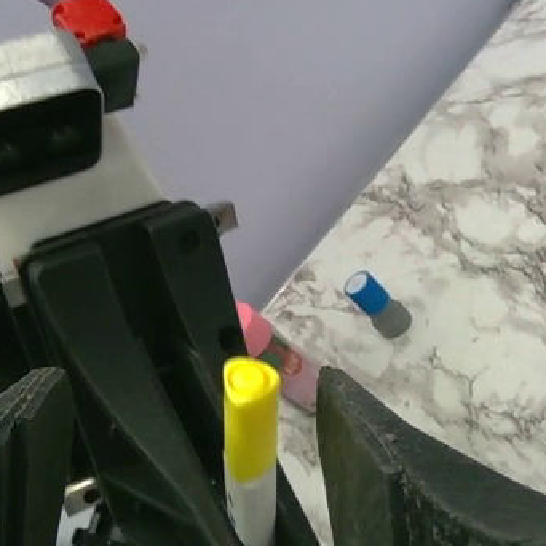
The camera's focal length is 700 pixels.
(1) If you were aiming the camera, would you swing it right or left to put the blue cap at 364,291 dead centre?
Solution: right
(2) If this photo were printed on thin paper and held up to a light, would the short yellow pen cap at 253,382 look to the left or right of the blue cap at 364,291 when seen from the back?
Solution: right
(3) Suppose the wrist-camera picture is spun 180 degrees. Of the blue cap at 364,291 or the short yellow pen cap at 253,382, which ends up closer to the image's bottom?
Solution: the blue cap
